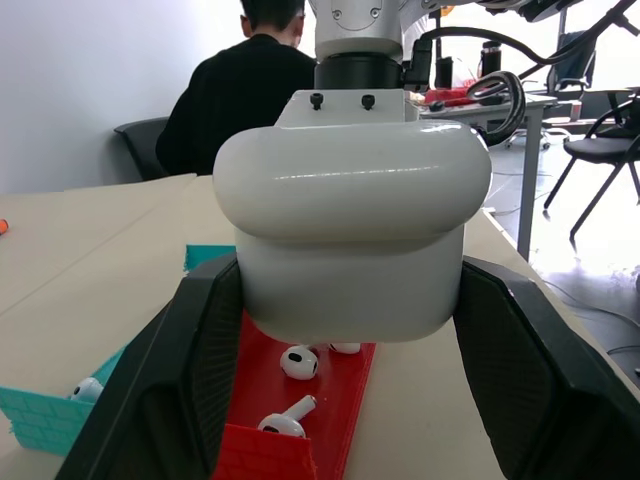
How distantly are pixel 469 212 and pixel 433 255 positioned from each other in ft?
0.038

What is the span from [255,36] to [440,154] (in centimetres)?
96.7

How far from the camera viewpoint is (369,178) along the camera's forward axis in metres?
0.073

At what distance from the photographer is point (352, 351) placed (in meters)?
0.228

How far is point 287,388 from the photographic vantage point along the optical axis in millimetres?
211

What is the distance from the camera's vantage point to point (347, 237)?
0.078 m

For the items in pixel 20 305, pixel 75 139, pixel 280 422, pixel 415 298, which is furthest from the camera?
pixel 75 139

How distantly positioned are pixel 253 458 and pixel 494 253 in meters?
0.295

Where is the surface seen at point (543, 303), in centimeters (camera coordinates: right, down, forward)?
(4.0, 1.1, 7.0)

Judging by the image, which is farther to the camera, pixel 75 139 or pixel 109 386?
pixel 75 139

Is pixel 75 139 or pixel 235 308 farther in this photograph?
pixel 75 139

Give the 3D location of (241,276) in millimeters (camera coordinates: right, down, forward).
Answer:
(-18, 8, 91)

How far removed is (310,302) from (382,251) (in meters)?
0.019

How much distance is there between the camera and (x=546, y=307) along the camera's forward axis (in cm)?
6.9

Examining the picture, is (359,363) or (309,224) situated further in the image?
(359,363)

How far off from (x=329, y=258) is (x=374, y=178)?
19mm

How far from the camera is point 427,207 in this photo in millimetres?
73

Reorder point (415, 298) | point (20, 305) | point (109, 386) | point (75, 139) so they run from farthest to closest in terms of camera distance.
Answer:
point (75, 139) → point (20, 305) → point (415, 298) → point (109, 386)

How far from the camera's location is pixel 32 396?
0.169m

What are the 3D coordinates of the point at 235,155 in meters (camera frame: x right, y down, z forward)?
(-0.017, -0.017, 0.079)

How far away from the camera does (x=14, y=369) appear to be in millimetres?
253

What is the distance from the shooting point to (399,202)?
0.240 ft

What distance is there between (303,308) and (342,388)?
0.136 m
